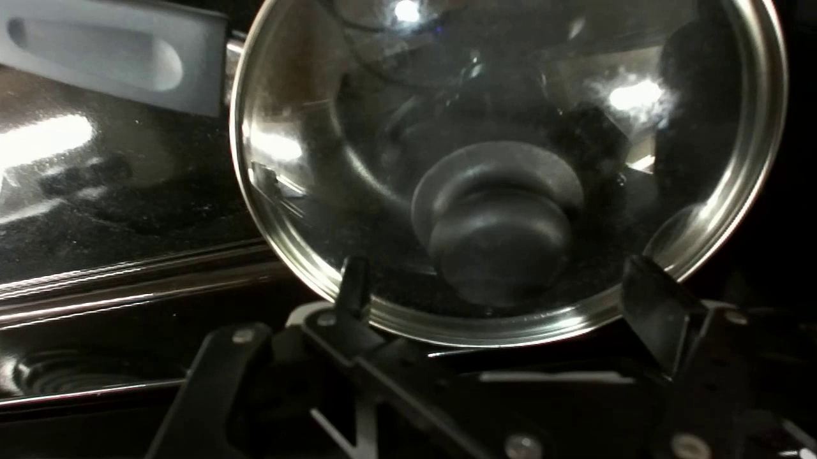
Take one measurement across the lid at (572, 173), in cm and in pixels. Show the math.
True size ~ 19.2 cm
Endpoints: (237, 173), (765, 173)
Apparent size = 765 - 237 = 528 px
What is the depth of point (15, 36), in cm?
15.2
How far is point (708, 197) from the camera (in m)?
0.182
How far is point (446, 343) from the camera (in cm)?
22.6
